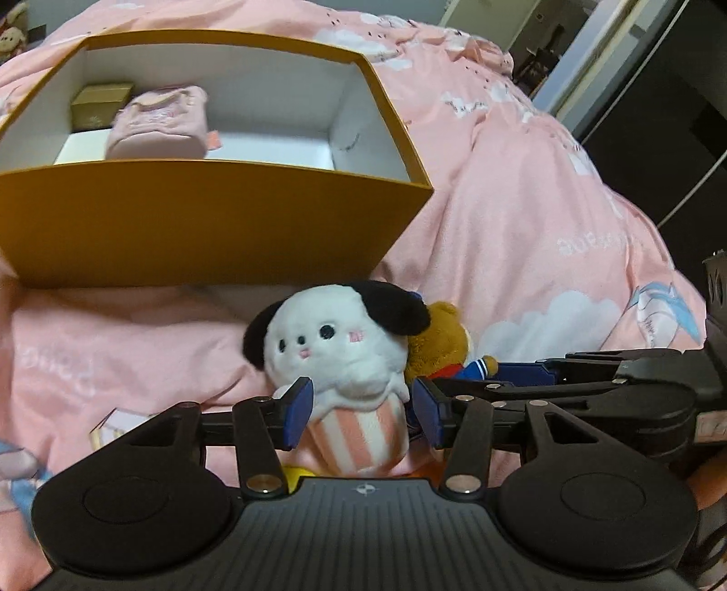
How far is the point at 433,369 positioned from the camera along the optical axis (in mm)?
191

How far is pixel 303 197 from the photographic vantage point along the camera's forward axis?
177mm

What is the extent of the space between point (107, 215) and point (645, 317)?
1.260 ft

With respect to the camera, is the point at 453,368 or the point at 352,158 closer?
the point at 453,368

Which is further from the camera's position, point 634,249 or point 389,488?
point 634,249

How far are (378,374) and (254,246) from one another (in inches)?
4.50

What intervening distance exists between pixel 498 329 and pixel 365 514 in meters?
0.206

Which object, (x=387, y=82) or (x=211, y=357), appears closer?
(x=211, y=357)

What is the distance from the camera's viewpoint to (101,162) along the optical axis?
113 mm

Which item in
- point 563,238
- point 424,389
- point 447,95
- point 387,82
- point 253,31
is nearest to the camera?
point 424,389

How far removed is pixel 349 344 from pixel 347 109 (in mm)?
271

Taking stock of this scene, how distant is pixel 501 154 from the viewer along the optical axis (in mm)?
349

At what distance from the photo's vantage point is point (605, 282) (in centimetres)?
23.1

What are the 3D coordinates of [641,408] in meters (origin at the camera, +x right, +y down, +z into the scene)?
(0.104, 0.039, 0.091)

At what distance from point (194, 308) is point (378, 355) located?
0.456 feet

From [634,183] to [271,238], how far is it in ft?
6.763

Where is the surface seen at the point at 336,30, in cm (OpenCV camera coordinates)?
(-5.6, -56.0, 52.5)

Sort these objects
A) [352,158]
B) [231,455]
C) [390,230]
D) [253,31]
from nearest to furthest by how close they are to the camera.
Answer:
[231,455], [390,230], [352,158], [253,31]

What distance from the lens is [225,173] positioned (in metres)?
0.147

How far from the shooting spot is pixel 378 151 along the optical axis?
0.847 ft

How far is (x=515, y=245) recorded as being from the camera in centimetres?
26.3

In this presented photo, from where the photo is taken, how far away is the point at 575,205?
280mm

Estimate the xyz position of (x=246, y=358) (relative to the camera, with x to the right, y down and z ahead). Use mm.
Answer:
(-76, 35, 207)
